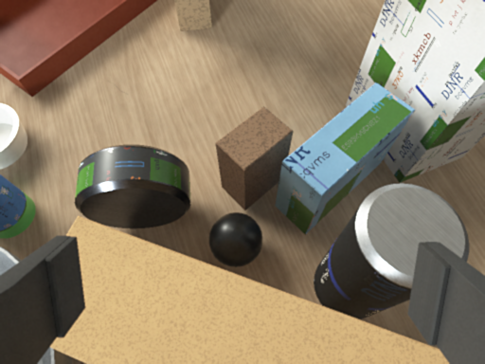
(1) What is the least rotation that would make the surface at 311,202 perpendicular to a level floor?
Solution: about 0 deg
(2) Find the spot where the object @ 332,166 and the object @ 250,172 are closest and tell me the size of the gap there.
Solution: about 1.5 cm
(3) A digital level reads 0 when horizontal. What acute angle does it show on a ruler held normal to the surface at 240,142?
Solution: about 90 deg
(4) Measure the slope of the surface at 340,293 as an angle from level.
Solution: about 90 deg
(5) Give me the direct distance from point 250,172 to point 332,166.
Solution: about 5.9 cm
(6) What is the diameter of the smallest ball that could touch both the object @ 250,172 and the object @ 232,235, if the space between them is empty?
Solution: about 1.2 cm
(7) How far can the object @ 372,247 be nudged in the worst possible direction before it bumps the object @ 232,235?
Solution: about 4.6 cm
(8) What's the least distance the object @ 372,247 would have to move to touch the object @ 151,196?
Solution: about 10.9 cm
